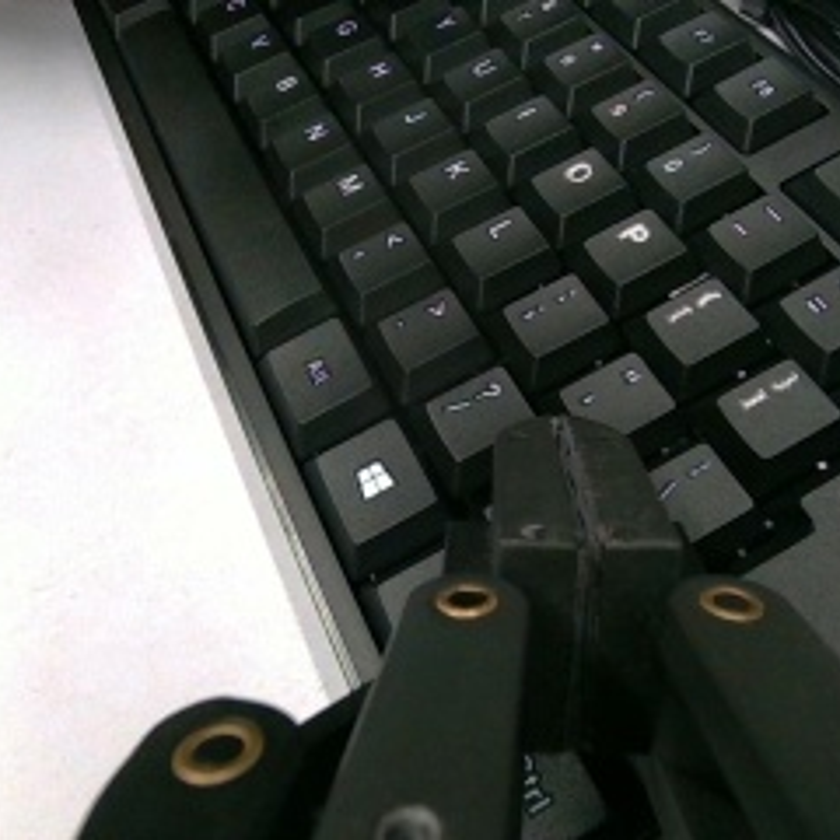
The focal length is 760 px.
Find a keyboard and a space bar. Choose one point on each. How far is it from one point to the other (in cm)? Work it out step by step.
Keyboard: pixel (533, 208), depth ≈ 14.2 cm
Space bar: pixel (260, 267), depth ≈ 14.5 cm
Offset across the image ≈ 5.3 cm
Depth offset = 14.5 − 14.2 = 0.3 cm
Straight-line distance = √(offset across the image² + depth offset²) = √(5.3² + 0.3²) = 5.3 cm
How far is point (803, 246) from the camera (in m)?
0.125
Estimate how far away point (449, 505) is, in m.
0.118
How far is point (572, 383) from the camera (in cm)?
12.4
